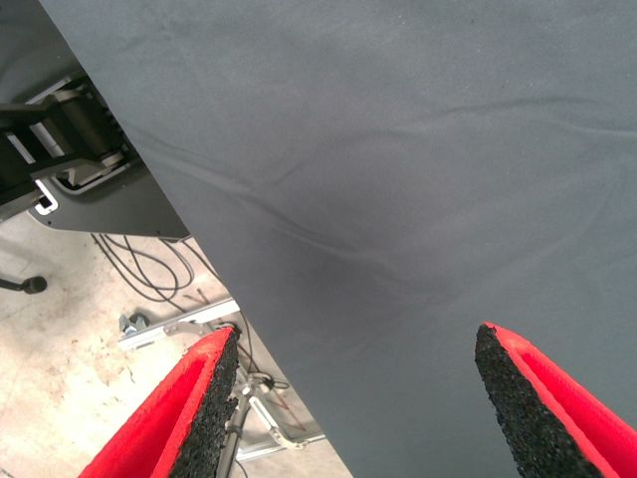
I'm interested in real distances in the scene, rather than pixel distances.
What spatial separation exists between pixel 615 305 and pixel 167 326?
4.772 ft

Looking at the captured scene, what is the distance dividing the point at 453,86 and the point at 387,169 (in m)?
0.067

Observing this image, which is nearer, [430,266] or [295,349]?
[430,266]

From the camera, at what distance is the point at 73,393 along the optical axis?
1.766 m

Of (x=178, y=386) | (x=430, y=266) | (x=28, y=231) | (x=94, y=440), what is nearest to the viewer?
(x=178, y=386)

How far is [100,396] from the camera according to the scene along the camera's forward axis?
176.4cm

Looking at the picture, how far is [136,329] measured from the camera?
153.3 centimetres

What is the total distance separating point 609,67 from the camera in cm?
23.3

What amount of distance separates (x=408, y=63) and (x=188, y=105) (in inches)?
5.71

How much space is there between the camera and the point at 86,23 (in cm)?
23.4

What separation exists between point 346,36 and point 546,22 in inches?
4.64

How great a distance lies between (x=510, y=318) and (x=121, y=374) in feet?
5.911

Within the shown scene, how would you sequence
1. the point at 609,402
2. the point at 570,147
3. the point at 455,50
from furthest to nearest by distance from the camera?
the point at 609,402
the point at 570,147
the point at 455,50

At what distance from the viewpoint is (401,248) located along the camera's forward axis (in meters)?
0.296

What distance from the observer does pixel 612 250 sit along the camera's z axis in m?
0.287

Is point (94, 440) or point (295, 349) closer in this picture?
point (295, 349)

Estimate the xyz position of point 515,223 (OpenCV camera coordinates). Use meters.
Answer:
(0.144, -0.017, 0.282)

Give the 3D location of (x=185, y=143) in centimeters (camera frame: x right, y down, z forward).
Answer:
(-9.4, -7.1, 26.6)

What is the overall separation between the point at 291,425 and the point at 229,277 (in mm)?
1652

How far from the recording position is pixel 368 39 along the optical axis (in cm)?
23.3

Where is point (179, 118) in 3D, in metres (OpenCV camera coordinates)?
(-0.096, -0.087, 0.259)

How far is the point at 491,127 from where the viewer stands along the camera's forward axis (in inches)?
9.93
